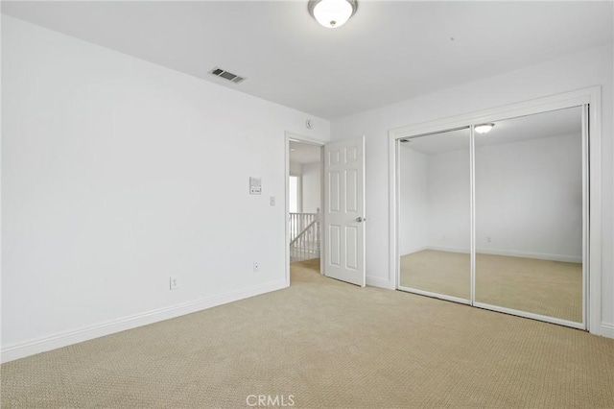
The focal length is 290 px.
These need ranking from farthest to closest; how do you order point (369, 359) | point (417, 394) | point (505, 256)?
point (505, 256) > point (369, 359) > point (417, 394)

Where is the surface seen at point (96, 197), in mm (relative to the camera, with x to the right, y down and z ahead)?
(-1823, -62, 2482)

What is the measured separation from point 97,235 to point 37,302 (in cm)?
62

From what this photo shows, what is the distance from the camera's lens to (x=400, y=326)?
2.69 m

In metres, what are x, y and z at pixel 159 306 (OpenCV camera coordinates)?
(-1.47, 1.02, 2.86)

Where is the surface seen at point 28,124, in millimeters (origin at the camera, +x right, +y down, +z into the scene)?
(-2120, -609, 2182)

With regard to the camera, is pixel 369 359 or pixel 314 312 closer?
pixel 369 359

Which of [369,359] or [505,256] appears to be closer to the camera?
[369,359]

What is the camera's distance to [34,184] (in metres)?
2.20

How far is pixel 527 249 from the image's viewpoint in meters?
3.20

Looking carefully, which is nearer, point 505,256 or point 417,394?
point 417,394

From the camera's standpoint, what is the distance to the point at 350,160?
423 cm

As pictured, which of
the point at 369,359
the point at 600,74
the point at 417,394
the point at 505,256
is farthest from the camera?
the point at 505,256

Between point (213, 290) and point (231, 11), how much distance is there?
2706 millimetres

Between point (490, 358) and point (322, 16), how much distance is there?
275 cm

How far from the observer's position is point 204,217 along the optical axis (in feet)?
10.5

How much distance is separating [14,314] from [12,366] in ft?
1.16

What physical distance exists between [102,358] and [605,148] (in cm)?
446

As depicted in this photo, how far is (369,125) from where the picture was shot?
4.21 metres

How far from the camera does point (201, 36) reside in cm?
238

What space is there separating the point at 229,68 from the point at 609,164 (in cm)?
359

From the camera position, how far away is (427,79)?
10.4 feet

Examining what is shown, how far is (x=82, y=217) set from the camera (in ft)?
7.93
